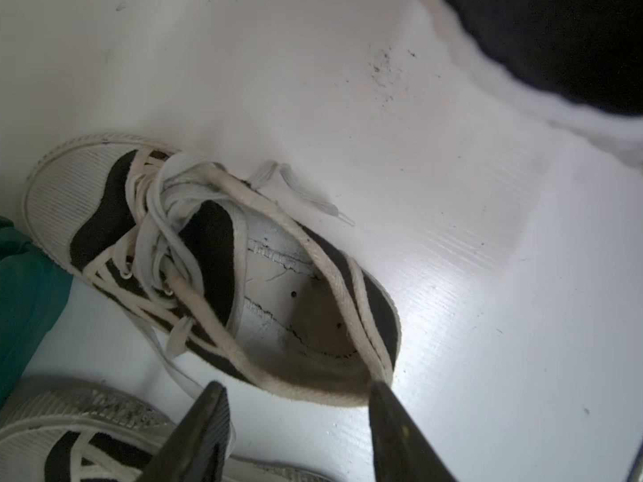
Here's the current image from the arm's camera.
Operator question: how far should I jog the arm left/right and up/down to center on the shoe at (196, 259), in mm?
=> left 51, up 9
How far should the end effector advance along its axis to be level with the shoe at (196, 259), in mm? Number only.
=> 63
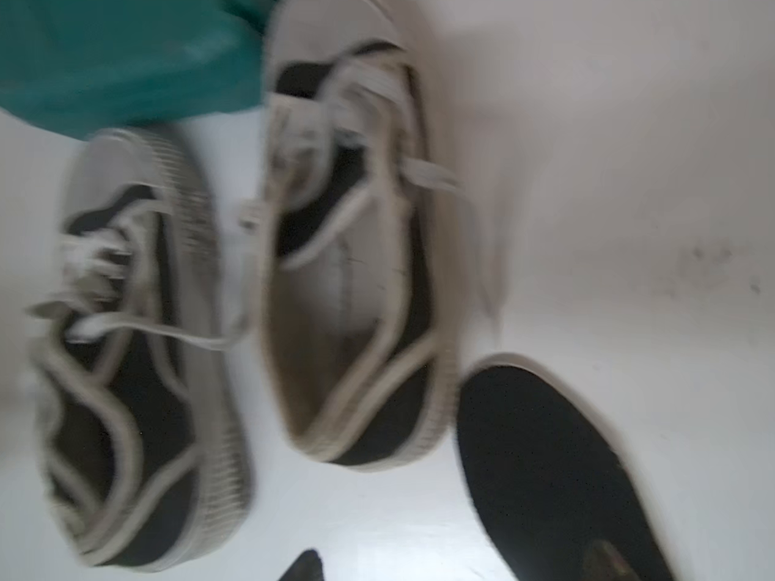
How far should the end effector advance along its axis to be level with the black insole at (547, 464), in mm? Number only.
=> 107
